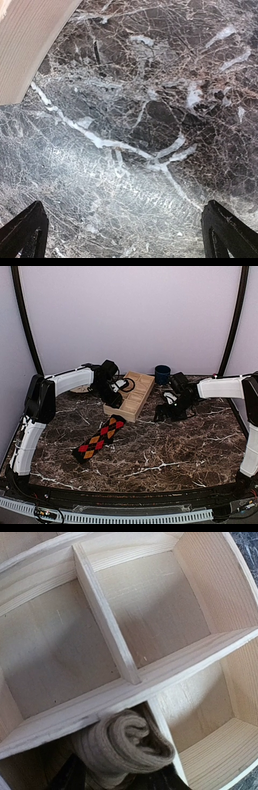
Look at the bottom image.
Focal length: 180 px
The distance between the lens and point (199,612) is 12.9 cm.
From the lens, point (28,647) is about 10.4 cm away.
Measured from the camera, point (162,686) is 7.2 cm away.
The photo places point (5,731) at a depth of 7.6 cm.
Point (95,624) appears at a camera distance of 11.2 cm.
